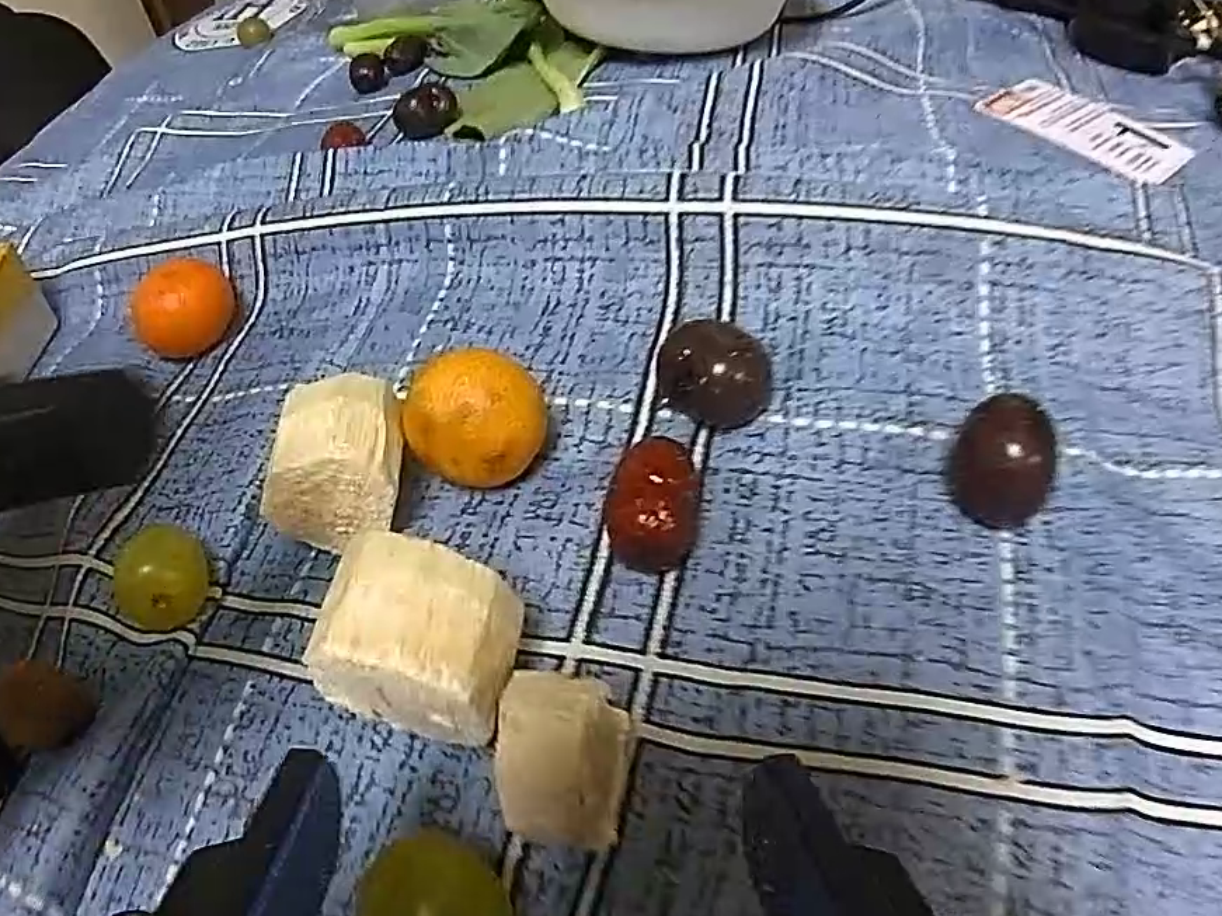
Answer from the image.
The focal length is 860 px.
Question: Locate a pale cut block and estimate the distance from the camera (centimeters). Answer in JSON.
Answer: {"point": [334, 460], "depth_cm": 17.8}

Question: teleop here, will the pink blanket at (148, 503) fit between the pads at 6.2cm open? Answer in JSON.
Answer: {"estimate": null}

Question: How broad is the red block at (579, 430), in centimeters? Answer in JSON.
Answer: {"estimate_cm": null}

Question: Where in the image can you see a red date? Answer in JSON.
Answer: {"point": [653, 502]}

